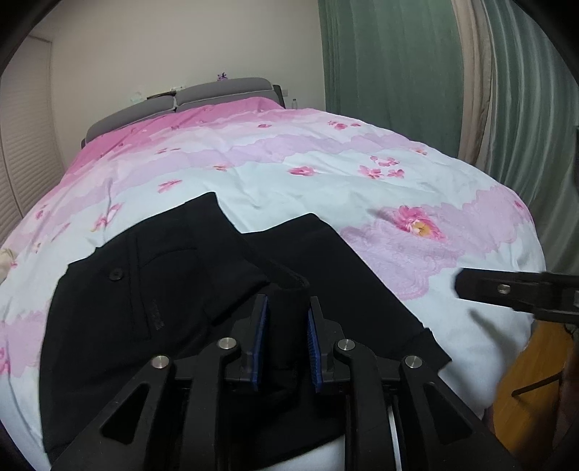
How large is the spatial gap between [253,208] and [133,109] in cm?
193.3

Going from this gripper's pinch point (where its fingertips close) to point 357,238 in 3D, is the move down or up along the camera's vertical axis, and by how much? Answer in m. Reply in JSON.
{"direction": "up", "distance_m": 0.045}

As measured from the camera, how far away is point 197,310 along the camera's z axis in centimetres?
15.2

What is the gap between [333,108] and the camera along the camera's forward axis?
1957 mm

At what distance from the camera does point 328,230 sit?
243 millimetres

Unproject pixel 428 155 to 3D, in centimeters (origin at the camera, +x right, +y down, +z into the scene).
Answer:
(39.6, -25.7, 50.4)

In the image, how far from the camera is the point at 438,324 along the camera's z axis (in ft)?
0.522

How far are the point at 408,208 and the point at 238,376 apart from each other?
320 mm

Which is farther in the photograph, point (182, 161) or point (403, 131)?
point (403, 131)

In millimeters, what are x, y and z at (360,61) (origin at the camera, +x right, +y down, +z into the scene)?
(614, -1581, 1343)

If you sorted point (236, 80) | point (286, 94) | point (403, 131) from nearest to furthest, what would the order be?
point (403, 131) → point (236, 80) → point (286, 94)

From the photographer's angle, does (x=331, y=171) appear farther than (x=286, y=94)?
No

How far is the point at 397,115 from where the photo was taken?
1338mm

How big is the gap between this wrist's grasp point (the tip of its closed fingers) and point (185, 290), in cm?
8.7

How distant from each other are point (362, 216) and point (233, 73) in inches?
86.40

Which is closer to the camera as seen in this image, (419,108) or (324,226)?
(324,226)

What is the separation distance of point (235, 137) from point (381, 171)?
44.4cm

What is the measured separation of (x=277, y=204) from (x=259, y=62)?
2.215m

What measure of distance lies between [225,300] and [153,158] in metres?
0.542

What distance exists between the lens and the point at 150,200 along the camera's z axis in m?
0.310

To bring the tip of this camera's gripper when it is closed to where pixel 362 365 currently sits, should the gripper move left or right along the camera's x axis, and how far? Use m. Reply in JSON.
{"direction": "right", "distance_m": 0.025}

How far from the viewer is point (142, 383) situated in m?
0.051

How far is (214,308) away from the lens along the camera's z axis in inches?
6.01

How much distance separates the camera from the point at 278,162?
1.489 feet

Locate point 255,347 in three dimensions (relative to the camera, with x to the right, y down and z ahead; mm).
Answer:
(-12, 37, 75)

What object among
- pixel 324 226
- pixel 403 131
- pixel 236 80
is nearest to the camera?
pixel 324 226

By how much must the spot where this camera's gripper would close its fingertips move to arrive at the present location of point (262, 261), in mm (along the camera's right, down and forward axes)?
(-21, -23, 49)
